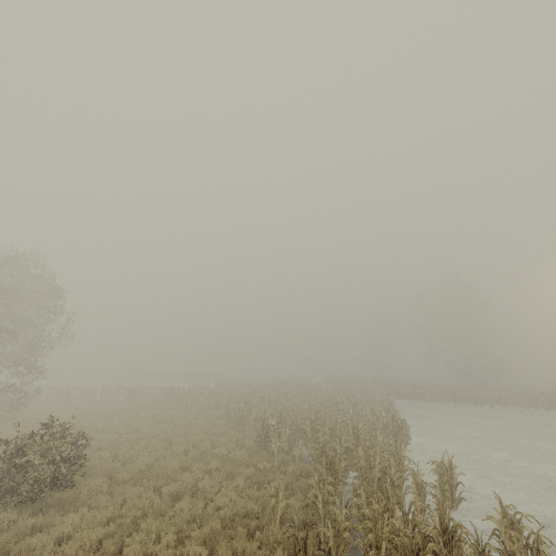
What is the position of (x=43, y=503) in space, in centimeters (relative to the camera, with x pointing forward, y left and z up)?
(890, 749, -722)

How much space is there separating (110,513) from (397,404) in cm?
3104

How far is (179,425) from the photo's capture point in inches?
742

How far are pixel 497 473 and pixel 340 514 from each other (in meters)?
11.1

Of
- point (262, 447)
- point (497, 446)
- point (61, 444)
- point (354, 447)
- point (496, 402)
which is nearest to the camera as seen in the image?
point (61, 444)

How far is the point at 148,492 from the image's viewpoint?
941 centimetres

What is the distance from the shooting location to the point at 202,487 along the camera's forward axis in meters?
9.77

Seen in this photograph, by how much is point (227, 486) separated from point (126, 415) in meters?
15.2

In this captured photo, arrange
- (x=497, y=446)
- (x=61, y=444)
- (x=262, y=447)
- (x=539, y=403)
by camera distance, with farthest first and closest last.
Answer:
(x=539, y=403) → (x=497, y=446) → (x=262, y=447) → (x=61, y=444)

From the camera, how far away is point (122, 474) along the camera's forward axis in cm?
1043

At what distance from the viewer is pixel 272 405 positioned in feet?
70.9

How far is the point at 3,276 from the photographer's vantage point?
20.5 meters

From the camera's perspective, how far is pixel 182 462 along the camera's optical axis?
11656 mm

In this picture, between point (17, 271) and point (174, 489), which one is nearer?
point (174, 489)

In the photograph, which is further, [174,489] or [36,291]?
[36,291]

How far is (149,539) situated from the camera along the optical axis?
716cm

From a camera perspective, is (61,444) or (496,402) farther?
(496,402)

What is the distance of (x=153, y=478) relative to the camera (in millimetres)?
10469
